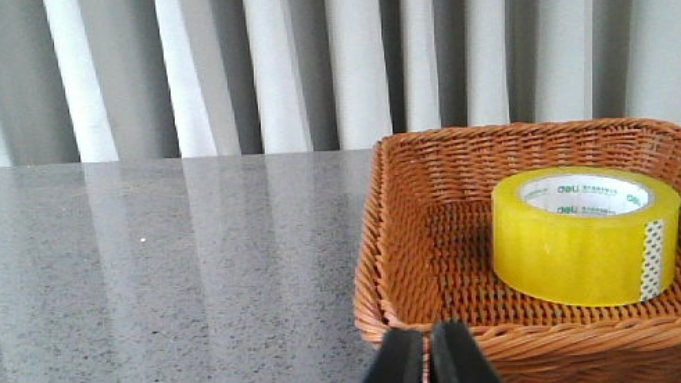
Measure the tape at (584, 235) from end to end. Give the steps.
Actual size ≈ 10.6 cm
Edges: (494, 236), (676, 236)
Size in pixels = 676 − 494 = 182 px
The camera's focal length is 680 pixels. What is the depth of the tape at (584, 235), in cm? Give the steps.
Depth = focal length × actual size / size in pixels = 680 × 10.6 / 182 = 39.6 cm
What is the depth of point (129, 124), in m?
0.78
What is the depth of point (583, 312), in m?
0.39
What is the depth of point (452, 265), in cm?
45.5
